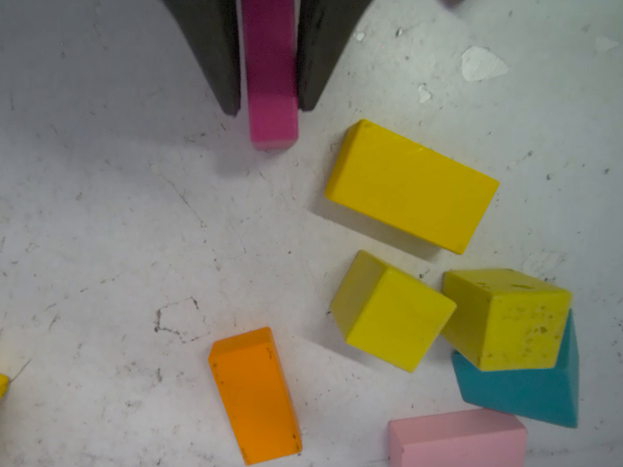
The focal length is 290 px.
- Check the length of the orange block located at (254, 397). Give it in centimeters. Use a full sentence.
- The true length of the orange block located at (254, 397), not its pixel size, is 5.9 cm.
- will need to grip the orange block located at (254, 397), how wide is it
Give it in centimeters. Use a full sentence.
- Edge to edge, the orange block located at (254, 397) spans 2.9 cm.
